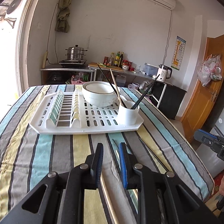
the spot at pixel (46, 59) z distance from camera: 1057 millimeters
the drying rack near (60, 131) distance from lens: 266 millimeters
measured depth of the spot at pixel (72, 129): 288 millimeters
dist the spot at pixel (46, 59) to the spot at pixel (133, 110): 1359 millimeters
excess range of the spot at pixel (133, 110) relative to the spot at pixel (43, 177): 169 millimeters
